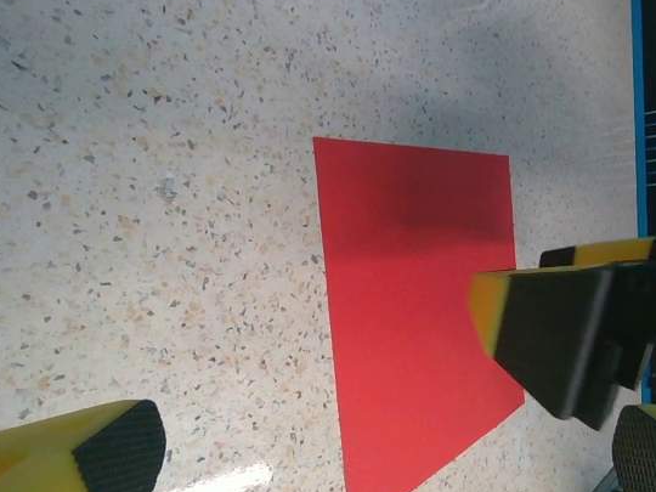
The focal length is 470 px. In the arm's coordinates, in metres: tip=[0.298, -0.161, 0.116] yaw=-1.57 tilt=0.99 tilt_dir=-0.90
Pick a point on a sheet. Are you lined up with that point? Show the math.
Sheet: pixel (405, 315)
Where the gripper would land if lowered straight down: (151, 364)
Error right in the picture: about 0.139 m
Error up in the picture: about 0.012 m
Picture right, in the arm's axes = (cos(yaw), sin(yaw)) = (cos(-1.57), sin(-1.57)) = (0.001, -1.000)
Picture up, in the arm's axes = (-sin(yaw), cos(yaw)) = (1.000, 0.001)
Move = error right * picture right + error up * picture up = 0.139 * (0.001, -1.000) + 0.012 * (1.000, 0.001) = (0.012, -0.139) m
Target = tip + move = (0.298, -0.161) + (0.012, -0.139) = (0.310, -0.300) m
Length of the move = sqrt(0.012^2 + (-0.139)^2) = 0.140 m
Lined up (within 0.02 m)? 0.140 >= 0.02, so no
